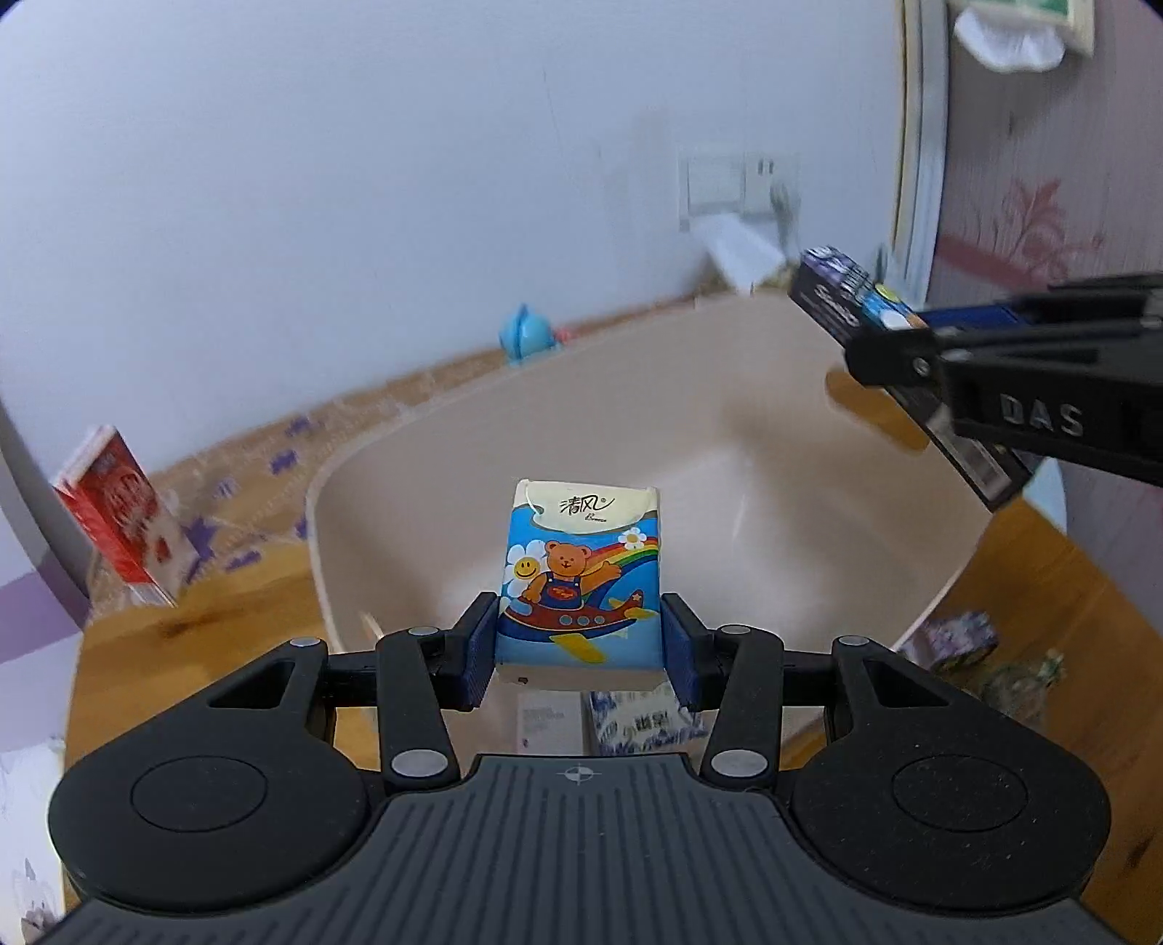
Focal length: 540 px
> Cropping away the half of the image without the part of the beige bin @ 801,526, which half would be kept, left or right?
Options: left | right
right
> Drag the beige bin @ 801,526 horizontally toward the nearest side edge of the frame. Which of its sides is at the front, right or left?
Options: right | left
right
